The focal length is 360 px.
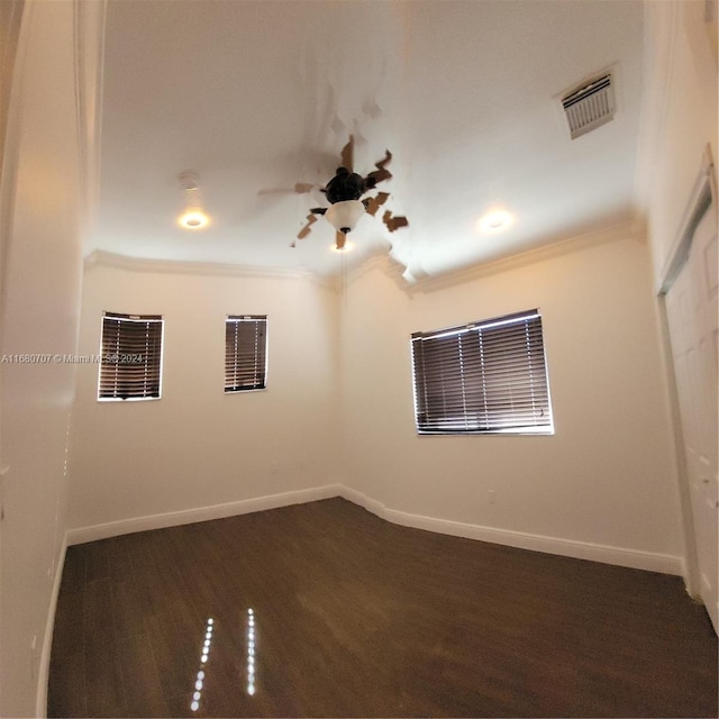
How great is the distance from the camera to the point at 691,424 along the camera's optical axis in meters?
2.25

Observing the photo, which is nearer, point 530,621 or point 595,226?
point 530,621

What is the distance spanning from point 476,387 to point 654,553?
189 centimetres

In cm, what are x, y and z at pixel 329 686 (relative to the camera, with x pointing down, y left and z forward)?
(158, 14, 175)

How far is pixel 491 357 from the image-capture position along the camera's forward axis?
3.74 meters

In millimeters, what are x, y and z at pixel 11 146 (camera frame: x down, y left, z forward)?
(-459, 750, 781)

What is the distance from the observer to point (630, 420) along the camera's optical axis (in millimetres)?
2941

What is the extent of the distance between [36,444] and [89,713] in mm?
1343

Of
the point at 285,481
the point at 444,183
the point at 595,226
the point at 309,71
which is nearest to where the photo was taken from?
the point at 309,71

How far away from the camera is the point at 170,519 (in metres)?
4.06

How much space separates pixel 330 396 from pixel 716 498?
158 inches

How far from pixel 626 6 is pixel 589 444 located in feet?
9.38

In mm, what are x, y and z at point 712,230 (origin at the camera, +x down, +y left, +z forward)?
(-530, -1455, 1490)

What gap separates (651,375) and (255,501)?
430cm

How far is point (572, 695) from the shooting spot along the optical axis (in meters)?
1.66

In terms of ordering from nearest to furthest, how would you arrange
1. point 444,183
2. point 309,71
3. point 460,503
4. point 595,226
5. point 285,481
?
point 309,71 → point 444,183 → point 595,226 → point 460,503 → point 285,481

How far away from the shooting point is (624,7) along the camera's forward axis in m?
1.48

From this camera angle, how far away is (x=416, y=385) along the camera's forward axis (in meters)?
4.20

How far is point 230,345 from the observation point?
465 centimetres

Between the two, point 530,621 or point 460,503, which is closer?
point 530,621

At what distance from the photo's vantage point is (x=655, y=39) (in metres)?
1.56

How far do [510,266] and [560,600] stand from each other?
9.28 ft

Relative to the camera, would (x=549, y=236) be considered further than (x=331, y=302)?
No
